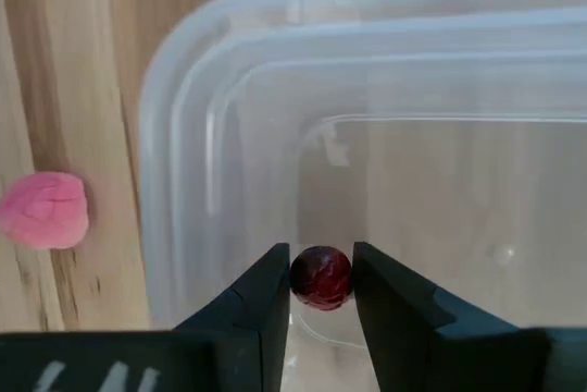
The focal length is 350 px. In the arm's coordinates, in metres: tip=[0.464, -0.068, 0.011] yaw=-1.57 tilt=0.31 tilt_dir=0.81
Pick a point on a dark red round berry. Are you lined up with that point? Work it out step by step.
Dark red round berry: pixel (320, 270)
Going straight down, the gripper lands at: (322, 259)
Error right in the image: about 0.001 m
Error up in the image: about 0.001 m
Image right, in the arm's axes = (cos(yaw), sin(yaw)) = (cos(-1.57), sin(-1.57)) = (0.001, -1.000)
Image up, in the arm's axes = (-sin(yaw), cos(yaw)) = (1.000, 0.001)
Move = error right * image right + error up * image up = 0.001 * (0.001, -1.000) + 0.001 * (1.000, 0.001) = (0.001, -0.001) m
Goal = tip + move = (0.464, -0.068) + (0.001, -0.001) = (0.465, -0.069) m
Distance to move = sqrt(0.001^2 + (-0.001)^2) = 0.001 m
Lined up (within 0.02 m)? 0.001 < 0.02, so yes
